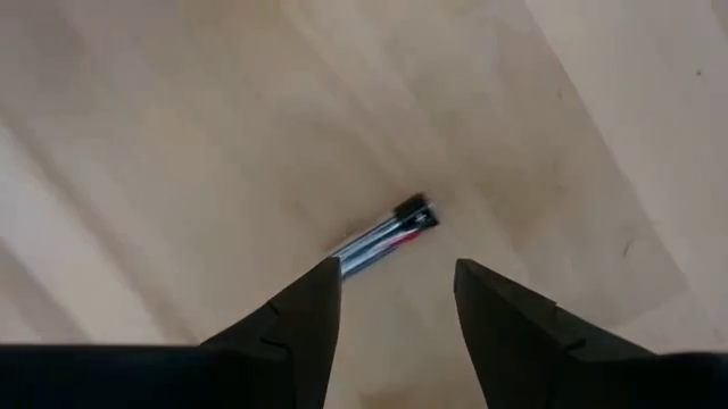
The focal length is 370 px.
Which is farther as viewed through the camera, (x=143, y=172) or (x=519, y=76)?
(x=143, y=172)

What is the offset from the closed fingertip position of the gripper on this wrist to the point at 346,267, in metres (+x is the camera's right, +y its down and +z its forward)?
(-0.019, 0.005, 0.036)

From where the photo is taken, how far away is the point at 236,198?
15.2 centimetres

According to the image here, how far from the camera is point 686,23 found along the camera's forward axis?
0.394 ft

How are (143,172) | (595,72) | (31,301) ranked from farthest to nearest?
1. (31,301)
2. (143,172)
3. (595,72)

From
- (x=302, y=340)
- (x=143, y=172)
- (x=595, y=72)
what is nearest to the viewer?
(x=302, y=340)

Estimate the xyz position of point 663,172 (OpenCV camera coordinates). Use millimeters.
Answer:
(107, -13, 131)

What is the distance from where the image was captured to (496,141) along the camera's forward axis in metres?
0.135

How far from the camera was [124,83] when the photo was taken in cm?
14.5

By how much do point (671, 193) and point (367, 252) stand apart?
0.113 metres

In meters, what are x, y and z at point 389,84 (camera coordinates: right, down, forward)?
(0.008, -0.045, 0.135)

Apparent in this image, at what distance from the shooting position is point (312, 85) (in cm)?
13.8

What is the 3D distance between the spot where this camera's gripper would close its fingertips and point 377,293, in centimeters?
4.9

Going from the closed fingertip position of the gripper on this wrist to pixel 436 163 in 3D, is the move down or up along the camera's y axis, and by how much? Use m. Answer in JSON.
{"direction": "up", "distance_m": 0.035}

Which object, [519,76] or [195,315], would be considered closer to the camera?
[519,76]

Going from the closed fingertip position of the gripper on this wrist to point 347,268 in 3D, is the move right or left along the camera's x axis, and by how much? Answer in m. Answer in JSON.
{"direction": "left", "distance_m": 0.018}

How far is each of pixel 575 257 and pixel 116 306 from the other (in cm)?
20.2

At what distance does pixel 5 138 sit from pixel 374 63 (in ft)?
0.528

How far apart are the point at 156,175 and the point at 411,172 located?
0.346ft

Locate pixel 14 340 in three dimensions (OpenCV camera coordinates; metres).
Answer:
(-0.175, 0.066, 0.182)

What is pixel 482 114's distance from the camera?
0.133 metres

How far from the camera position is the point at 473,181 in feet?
0.458

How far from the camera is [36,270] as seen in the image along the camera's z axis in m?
0.171

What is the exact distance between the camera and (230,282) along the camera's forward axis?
6.34 inches

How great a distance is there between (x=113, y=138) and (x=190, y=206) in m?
0.042

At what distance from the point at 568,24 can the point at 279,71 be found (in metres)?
0.103

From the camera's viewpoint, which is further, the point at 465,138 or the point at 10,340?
the point at 10,340
